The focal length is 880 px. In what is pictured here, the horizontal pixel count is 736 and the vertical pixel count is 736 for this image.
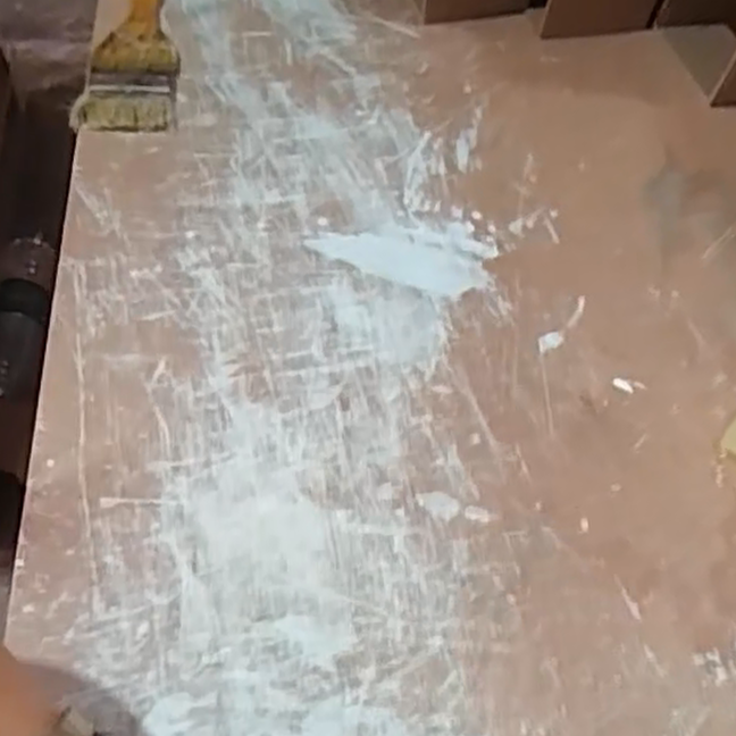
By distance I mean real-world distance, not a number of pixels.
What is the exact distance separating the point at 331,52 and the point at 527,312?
12.70 inches

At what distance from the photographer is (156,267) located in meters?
0.646

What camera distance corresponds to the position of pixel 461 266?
0.683 m

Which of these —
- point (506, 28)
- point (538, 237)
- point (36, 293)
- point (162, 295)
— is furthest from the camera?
point (36, 293)

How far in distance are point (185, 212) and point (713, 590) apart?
1.473 feet

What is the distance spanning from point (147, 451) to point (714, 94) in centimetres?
60.0

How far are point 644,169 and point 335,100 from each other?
0.269 meters

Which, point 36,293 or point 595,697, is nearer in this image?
point 595,697

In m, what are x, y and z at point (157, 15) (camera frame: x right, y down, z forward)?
(-0.196, -0.329, 0.794)

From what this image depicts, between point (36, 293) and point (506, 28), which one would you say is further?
point (36, 293)

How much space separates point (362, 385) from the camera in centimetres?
60.8

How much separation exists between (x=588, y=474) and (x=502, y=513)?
0.067 m

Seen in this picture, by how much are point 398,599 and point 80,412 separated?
0.238 m

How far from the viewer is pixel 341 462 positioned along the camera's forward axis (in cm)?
57.5

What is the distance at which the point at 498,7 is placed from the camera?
84.4cm

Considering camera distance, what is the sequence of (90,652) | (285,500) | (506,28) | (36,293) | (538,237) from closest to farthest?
(90,652) → (285,500) → (538,237) → (506,28) → (36,293)

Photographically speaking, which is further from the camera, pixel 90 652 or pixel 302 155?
pixel 302 155

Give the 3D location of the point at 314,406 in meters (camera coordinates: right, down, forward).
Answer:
(-0.037, 0.025, 0.595)

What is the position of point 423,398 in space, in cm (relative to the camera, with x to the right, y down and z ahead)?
(3.7, 2.0, 61.0)

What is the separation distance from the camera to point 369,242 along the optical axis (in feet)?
2.236

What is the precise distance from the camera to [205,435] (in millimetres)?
575

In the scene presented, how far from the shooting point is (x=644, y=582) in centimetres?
55.5

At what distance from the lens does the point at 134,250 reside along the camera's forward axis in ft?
2.142
